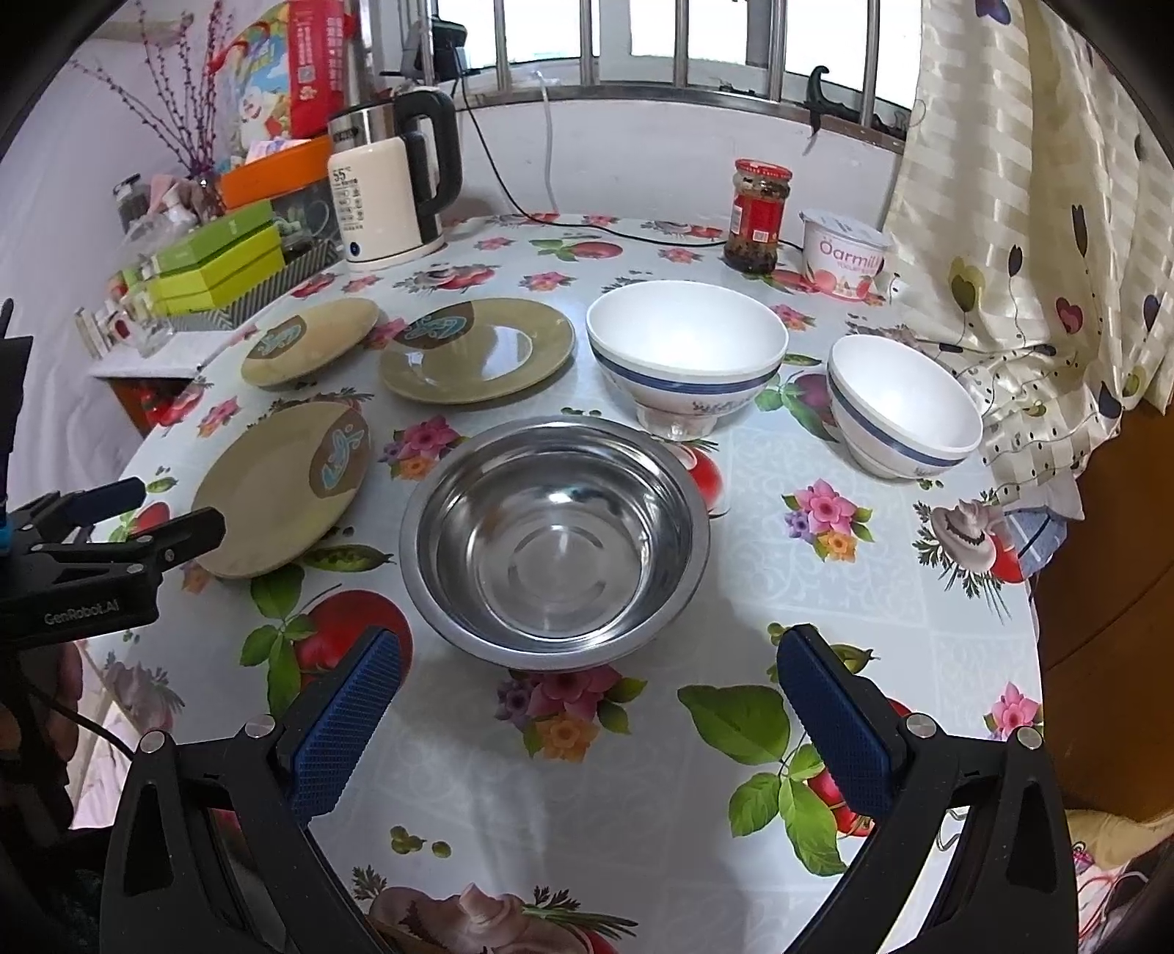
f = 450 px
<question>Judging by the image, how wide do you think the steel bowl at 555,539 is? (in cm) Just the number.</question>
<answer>12.8</answer>
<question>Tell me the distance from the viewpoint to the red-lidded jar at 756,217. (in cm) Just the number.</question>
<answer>40.2</answer>
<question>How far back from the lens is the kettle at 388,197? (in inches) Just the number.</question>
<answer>17.0</answer>
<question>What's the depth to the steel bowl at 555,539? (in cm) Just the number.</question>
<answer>22.4</answer>
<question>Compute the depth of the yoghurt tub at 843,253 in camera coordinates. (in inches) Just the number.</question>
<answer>15.3</answer>
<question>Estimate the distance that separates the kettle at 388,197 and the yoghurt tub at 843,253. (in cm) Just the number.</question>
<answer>54.6</answer>
